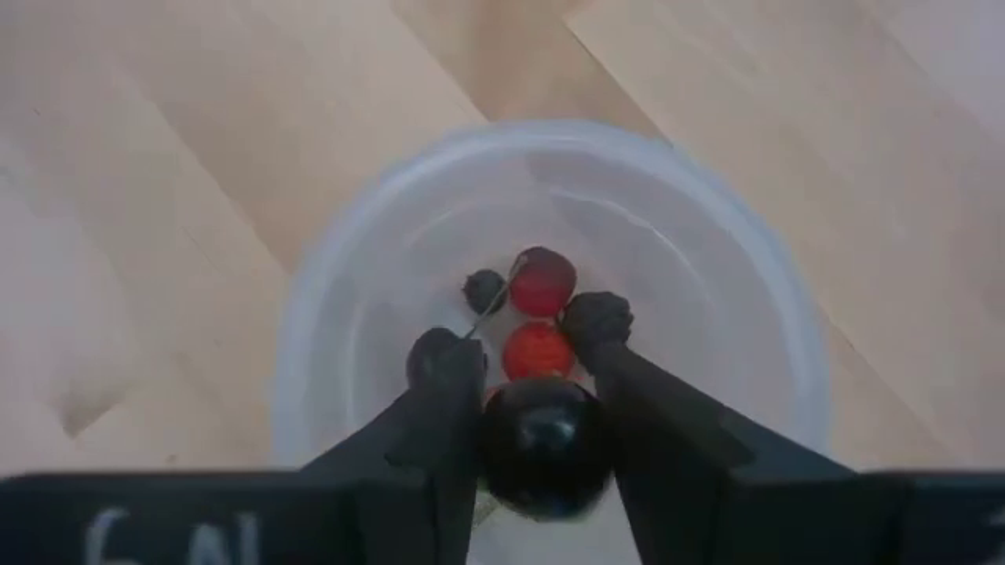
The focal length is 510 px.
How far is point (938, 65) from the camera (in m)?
0.19
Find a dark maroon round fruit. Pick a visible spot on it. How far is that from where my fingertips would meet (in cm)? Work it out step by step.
Where the fingertips would meet: at (550, 368), depth ≈ 10.9 cm
Dark maroon round fruit: at (540, 444), depth ≈ 8.4 cm
Forward = object depth − fingertip depth = 8.4 − 10.9 = -2.5 cm
Right of the fingertips ≈ -0.4 cm
Down from the fingertips ≈ 0.8 cm
Distance = √(forward² + right² + down²) = √((-2.5)² + (-0.4)² + 0.8²) = 2.7 cm
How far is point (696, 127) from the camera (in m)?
0.19
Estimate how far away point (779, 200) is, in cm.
18.6
